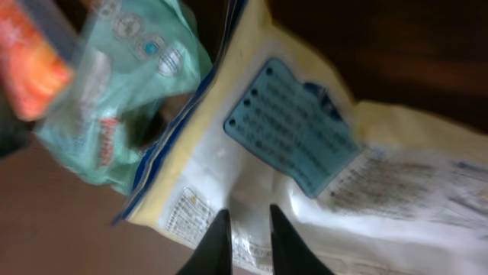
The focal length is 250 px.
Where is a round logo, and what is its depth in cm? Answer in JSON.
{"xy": [127, 25], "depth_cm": 11.0}
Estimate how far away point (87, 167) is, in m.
0.139
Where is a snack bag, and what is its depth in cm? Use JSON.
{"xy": [145, 60], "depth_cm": 10.9}
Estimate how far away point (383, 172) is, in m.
0.126
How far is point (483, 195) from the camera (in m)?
0.126
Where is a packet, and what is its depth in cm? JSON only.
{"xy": [370, 170], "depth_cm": 12.6}
